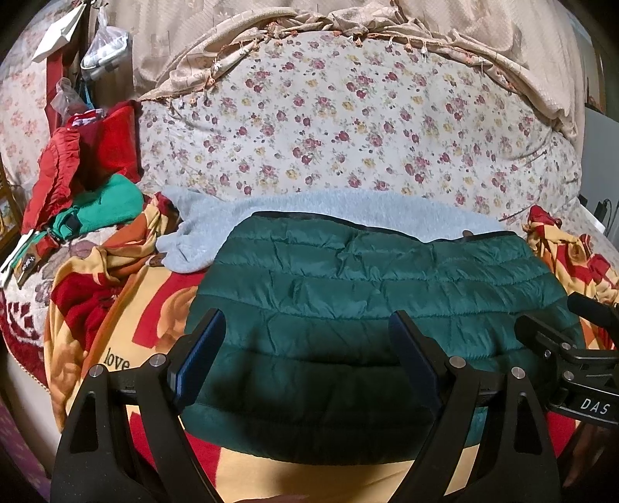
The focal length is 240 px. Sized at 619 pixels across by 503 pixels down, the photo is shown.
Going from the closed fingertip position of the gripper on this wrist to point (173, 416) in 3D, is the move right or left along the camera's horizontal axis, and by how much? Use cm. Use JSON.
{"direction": "left", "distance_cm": 3.7}

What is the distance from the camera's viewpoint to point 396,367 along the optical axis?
0.465 feet

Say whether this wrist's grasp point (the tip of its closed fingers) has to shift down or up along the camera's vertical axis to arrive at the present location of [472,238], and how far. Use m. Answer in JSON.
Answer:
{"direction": "up", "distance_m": 0.056}

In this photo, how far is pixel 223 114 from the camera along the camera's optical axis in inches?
21.02

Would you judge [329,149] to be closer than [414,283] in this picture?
No

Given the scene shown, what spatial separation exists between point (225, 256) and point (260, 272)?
0.164ft

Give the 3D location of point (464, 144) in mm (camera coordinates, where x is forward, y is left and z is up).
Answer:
(468, -406, 278)

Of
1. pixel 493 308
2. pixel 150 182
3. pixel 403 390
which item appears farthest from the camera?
pixel 150 182

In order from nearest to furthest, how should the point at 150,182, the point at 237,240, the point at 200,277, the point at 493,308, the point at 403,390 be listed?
the point at 403,390
the point at 493,308
the point at 237,240
the point at 200,277
the point at 150,182

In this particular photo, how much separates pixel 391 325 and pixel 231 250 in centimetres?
18.3

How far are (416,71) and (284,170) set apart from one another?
0.432 meters

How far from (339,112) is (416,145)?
0.194 metres

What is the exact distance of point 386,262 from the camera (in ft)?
0.725

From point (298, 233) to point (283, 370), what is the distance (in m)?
0.146

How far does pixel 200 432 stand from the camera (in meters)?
0.126

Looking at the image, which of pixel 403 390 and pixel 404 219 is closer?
pixel 403 390

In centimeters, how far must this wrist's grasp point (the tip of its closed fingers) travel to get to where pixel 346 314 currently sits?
5.8

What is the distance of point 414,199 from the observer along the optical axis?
0.459 meters

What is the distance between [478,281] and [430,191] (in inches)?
13.56

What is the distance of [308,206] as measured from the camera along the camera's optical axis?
1.580ft

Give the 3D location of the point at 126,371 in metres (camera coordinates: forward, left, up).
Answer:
(0.062, 0.067, -0.044)

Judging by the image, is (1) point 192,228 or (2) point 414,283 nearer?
(2) point 414,283

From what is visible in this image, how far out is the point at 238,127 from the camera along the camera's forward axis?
0.543 meters

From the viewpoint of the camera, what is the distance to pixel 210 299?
0.189 metres

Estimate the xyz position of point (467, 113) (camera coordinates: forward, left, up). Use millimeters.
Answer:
(432, -417, 361)

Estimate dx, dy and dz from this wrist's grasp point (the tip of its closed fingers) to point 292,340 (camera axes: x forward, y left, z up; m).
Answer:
(0.030, 0.010, -0.027)

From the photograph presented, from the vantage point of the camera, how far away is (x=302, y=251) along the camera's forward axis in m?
0.234
